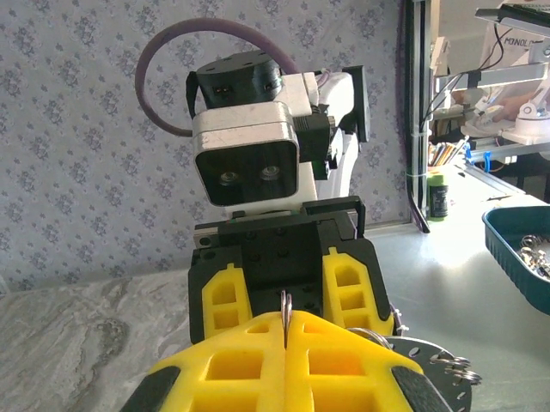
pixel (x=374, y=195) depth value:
76 cm.
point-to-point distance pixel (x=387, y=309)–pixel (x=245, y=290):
6 cm.
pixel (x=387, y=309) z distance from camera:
15 cm.
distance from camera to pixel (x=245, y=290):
16 cm.
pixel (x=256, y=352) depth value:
7 cm.
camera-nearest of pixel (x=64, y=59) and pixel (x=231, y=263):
Pixel (x=231, y=263).
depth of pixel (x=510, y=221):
63 cm.
